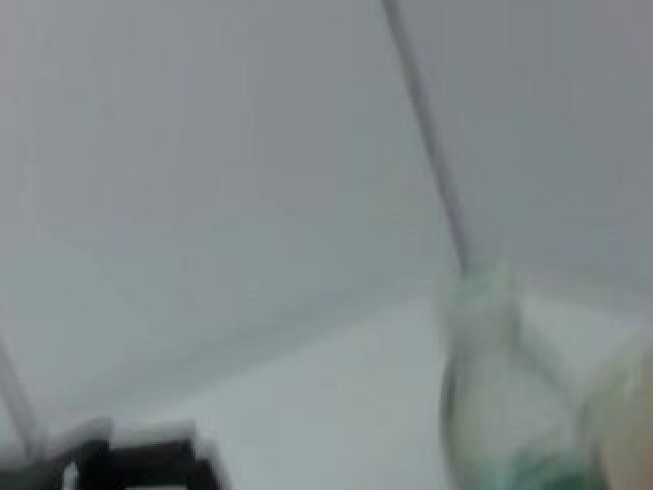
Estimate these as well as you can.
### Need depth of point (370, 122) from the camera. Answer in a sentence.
Point (370, 122) sits about 101.0 cm away.

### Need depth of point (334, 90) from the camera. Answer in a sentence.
I'd say 99.4 cm.

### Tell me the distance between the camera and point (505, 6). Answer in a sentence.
I'd estimate 85.8 cm.

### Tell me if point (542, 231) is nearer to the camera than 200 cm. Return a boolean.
true

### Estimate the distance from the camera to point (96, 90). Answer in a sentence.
It's about 92.4 cm away.

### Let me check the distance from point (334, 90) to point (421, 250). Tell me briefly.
Just about 16.2 cm.

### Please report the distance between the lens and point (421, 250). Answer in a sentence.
Point (421, 250) sits about 104.7 cm away.

